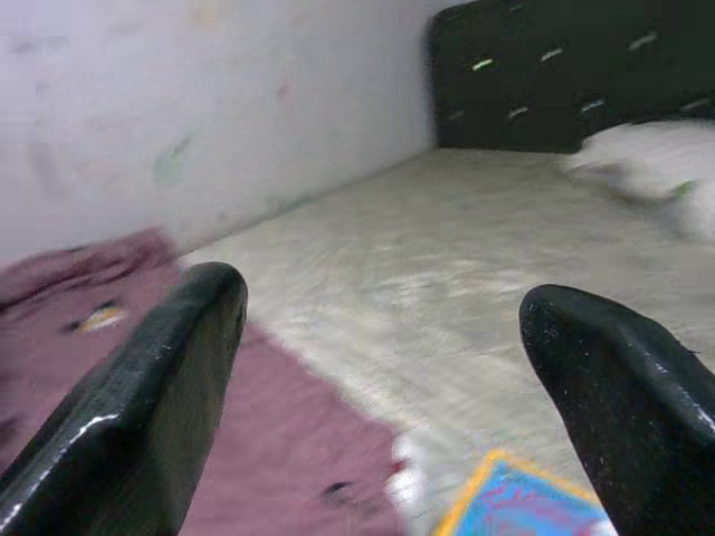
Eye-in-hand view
Less than 40 cm between the lens and pixel (465, 461)?
no
Is pixel (68, 306) less than 45 cm away from where the picture was taken?
no
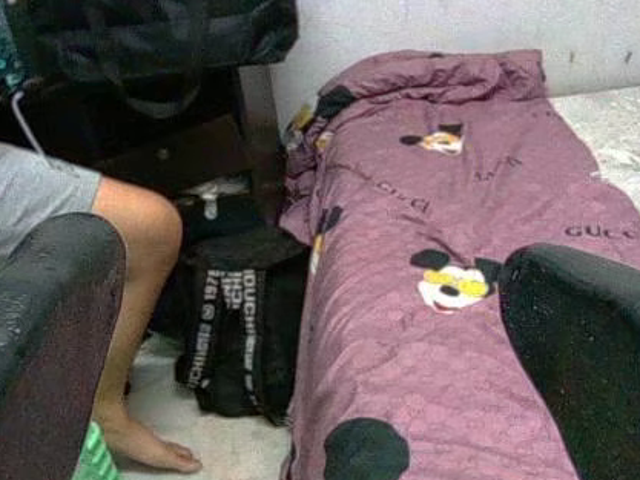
Less than 100 cm between the lens and pixel (364, 322)?
yes
Is pixel (289, 14) less than 200 cm away from where the picture was taken?
yes
